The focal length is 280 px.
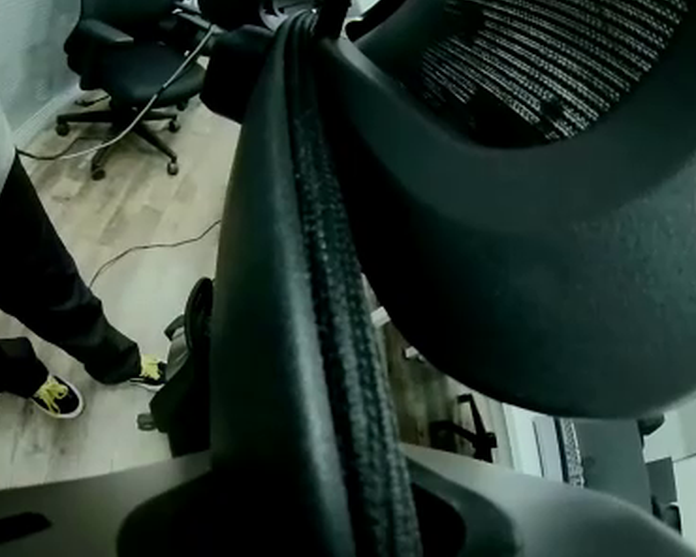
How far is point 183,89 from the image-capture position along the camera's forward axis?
37.71 inches

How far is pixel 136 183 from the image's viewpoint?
1074 mm

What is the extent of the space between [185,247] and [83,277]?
0.427m

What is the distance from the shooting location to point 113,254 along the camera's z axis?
0.881 meters

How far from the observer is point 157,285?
948 mm

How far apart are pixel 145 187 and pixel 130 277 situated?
1.589 feet

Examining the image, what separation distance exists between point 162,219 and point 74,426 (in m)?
0.882

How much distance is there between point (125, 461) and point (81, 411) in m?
0.207

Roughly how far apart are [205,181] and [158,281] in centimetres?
64.8

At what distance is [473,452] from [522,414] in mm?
1271

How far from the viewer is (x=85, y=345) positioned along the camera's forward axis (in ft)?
1.507

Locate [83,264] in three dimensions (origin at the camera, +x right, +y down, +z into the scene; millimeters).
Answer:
(-961, -65, 791)

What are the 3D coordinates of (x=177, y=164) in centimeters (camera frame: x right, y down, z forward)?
(-83.7, -58.2, 122.5)

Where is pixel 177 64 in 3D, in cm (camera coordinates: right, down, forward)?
(-71.3, -94.5, 94.8)

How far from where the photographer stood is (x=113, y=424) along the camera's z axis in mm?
643

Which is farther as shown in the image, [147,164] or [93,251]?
[147,164]

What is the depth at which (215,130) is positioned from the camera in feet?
5.195

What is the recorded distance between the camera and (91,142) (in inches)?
39.13

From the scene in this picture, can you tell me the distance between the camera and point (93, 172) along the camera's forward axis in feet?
3.026

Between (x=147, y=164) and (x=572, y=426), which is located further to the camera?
(x=147, y=164)
